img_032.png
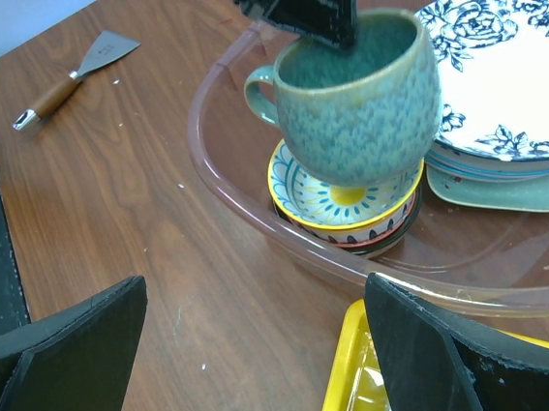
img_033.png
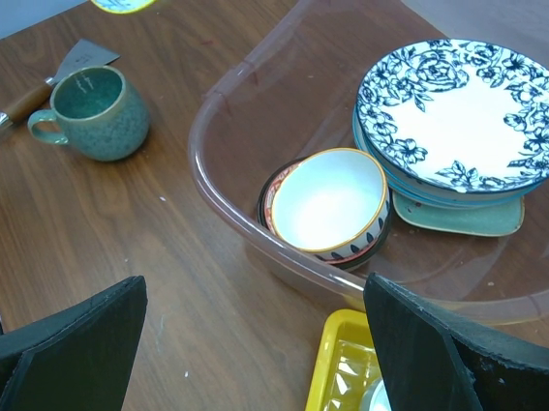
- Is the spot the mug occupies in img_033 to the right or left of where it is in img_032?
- left
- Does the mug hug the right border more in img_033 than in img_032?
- no
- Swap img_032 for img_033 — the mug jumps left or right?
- left
